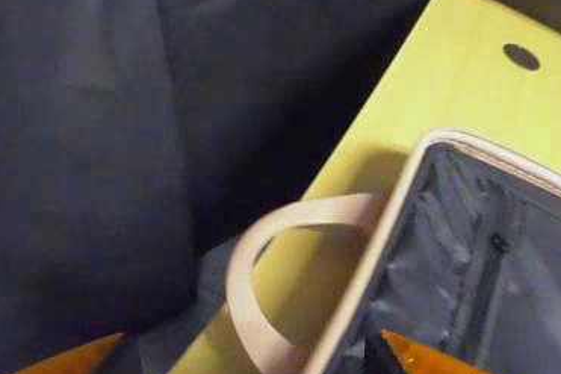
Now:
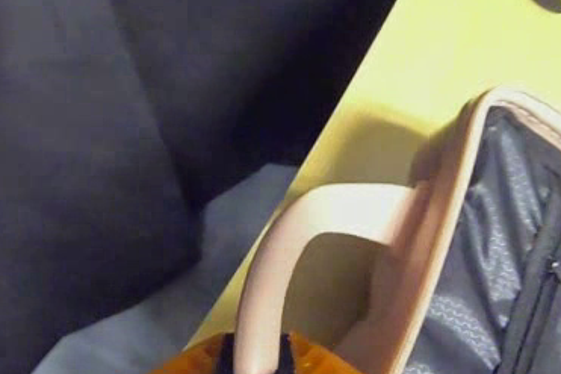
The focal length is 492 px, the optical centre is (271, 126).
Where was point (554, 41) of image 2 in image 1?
[528, 93]
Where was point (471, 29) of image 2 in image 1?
[456, 85]
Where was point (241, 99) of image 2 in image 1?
[249, 148]
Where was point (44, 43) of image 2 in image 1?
[97, 69]
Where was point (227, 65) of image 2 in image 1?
[241, 115]
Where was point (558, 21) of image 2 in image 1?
[532, 77]
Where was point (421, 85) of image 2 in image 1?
[418, 119]
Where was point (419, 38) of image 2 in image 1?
[417, 84]
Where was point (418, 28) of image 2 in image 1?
[415, 76]
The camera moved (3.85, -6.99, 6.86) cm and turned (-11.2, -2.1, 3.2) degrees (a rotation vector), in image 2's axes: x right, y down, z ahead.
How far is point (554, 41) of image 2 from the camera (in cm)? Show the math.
In image 1: (528, 93)
Lens distortion: too large to triangulate
Depth ≈ 44.1 cm
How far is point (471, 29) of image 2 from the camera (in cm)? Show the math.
In image 1: (456, 85)
Lens distortion: too large to triangulate
Depth ≈ 43.6 cm
